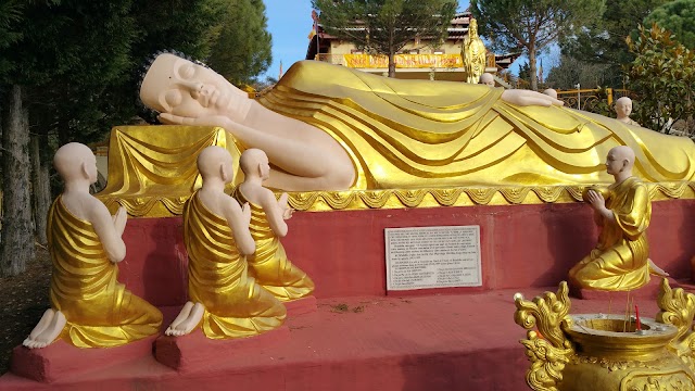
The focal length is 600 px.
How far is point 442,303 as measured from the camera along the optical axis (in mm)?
4129

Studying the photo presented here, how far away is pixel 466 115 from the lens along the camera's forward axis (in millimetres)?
4875

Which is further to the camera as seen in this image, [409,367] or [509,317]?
[509,317]

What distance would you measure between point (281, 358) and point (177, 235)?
140cm

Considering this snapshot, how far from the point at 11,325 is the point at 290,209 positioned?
474 cm

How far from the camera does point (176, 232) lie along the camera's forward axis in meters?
3.99

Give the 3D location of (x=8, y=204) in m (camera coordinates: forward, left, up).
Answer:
(8.34, 4.75, -0.13)

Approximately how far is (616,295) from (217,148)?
9.51 feet

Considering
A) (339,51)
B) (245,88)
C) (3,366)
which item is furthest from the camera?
(339,51)

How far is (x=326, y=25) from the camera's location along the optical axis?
19.8 meters

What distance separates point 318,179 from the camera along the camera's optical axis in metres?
4.38

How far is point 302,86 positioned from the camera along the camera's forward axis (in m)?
4.89

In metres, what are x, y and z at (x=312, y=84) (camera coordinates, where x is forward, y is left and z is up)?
(4.89, 0.29, 0.91)

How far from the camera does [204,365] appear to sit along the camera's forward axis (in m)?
2.95

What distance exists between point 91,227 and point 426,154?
2.57 meters

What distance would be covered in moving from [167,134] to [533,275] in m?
2.93

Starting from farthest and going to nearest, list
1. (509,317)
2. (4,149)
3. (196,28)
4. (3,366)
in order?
(196,28) → (4,149) → (3,366) → (509,317)

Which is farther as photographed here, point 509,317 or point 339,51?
point 339,51

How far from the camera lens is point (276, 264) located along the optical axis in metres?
3.74

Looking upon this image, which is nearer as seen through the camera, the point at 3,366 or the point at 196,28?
the point at 3,366

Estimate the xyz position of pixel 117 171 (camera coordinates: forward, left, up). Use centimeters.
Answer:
(421, 162, 17)

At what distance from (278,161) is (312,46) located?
2731 centimetres

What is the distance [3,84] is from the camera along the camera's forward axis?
7594 millimetres
